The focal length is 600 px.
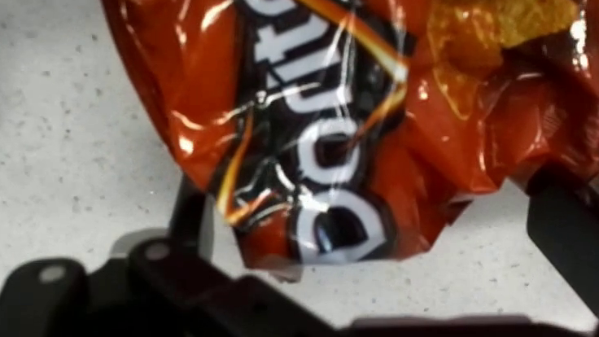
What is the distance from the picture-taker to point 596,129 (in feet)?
0.434

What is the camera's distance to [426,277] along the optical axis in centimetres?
22.4

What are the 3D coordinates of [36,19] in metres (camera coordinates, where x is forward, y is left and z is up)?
(0.170, 0.078, 0.044)

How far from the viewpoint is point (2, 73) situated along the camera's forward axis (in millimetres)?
180

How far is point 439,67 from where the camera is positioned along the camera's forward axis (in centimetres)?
11.9

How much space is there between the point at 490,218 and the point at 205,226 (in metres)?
0.113

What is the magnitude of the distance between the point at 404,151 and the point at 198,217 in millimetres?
46

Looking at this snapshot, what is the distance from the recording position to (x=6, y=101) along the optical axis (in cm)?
18.5

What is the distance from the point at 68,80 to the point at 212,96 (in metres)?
0.082

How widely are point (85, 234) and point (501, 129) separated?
15.2 centimetres

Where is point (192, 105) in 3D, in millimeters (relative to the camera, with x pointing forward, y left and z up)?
(121, 22, 13)

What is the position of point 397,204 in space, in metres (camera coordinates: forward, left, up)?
(0.126, -0.020, -0.007)

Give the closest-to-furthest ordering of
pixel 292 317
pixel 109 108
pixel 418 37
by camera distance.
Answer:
pixel 292 317 → pixel 418 37 → pixel 109 108

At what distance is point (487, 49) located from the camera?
119 millimetres

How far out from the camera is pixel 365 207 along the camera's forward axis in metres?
0.125

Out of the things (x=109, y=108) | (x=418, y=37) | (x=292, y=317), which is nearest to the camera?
(x=292, y=317)

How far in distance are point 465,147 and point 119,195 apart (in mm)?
127

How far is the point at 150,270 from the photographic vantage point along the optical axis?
110 millimetres

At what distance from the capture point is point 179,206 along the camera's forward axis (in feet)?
0.445

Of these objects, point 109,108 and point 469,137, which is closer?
point 469,137

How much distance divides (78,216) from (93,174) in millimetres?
20

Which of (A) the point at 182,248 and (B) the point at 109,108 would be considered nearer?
(A) the point at 182,248

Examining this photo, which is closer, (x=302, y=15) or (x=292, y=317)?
(x=292, y=317)
